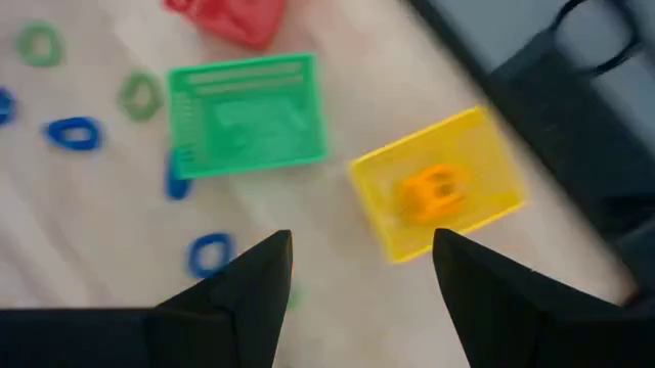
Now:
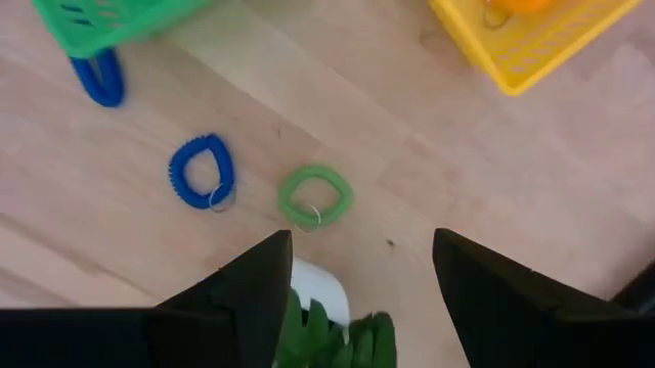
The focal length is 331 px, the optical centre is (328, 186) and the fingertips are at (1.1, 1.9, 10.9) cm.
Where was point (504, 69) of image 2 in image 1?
[398, 248]
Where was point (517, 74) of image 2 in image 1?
[402, 253]
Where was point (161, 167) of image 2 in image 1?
[186, 243]
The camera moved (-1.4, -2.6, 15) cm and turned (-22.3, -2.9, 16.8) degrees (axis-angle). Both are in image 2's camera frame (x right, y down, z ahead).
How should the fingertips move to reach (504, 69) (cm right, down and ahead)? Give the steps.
Same point in image 1: (398, 248)
Lens distortion: small
With the camera's turn undone = (398, 248) rotated by (22.3, 2.9, -16.8) degrees = (413, 93)
Parallax in x = 413 - 504 = -91 px
Pixels from centre = 413 - 328 = 85 px
Depth = (focal length × move right - pixels from centre × move ahead) / parallax = (331 × (-1.4) - 85 × 15) / (-91) = (-463.4 - 1275) / (-91) = -1738.4 / (-91) = 19.1 cm
Right of the camera = (x - centre x) × depth / focal length = (504 - 328) × 19.1 / 331 = 10.2 cm
Down from the camera = (y - centre y) × depth / focal length = (69 - 186) × 19.1 / 331 = -6.8 cm
Offset = (right, down, depth) - fingertips = (10.2, -6.8, 19.1) - (1.1, 1.9, 10.9) = (9.1, -8.7, 8.2) cm
If I closed now, would that point be between the fingertips? no
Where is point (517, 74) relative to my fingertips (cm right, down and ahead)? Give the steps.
Same point in image 1: (402, 253)
Lens distortion: small
With the camera's turn undone = (402, 253) rotated by (22.3, 2.9, -16.8) degrees = (418, 97)
Parallax in x = 418 - 517 = -99 px
Pixels from centre = 418 - 328 = 90 px
Depth = (focal length × move right - pixels from centre × move ahead) / parallax = (331 × (-1.4) - 90 × 15) / (-99) = (-463.4 - 1350) / (-99) = -1813.4 / (-99) = 18.3 cm
Right of the camera = (x - centre x) × depth / focal length = (517 - 328) × 18.3 / 331 = 10.4 cm
Down from the camera = (y - centre y) × depth / focal length = (74 - 186) × 18.3 / 331 = -6.2 cm
Offset = (right, down, depth) - fingertips = (10.4, -6.2, 18.3) - (1.1, 1.9, 10.9) = (9.3, -8.1, 7.4) cm
If I closed now, would that point be between the fingertips? no
